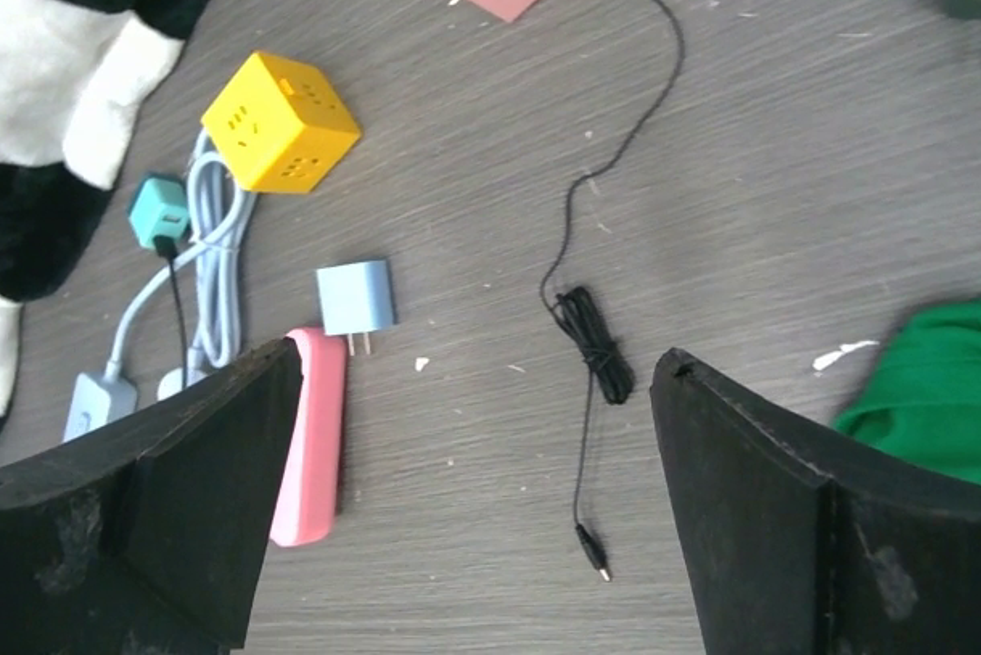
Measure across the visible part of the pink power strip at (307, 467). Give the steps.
Actual span ≈ 13.2 cm
Edge pixels: (300, 544), (320, 330)
Apparent span = √((320 - 300)² + (544 - 330)²) = 215 px
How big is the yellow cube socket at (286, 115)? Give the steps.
Actual span ≈ 8.5 cm
Edge pixels: (232, 176), (323, 76)
Apparent span = √((323 - 232)² + (176 - 76)²) = 135 px
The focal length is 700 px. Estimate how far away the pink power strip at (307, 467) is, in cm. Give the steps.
Depth = focal length · actual span / apparent span = 700 · 13.2 / 215 = 43.0 cm
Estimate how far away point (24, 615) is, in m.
0.06
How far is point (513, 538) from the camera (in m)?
0.41
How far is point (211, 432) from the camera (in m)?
0.10
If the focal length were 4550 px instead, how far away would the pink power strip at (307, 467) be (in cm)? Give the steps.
Depth = focal length · actual span / apparent span = 4550 · 13.2 / 215 = 279.3 cm
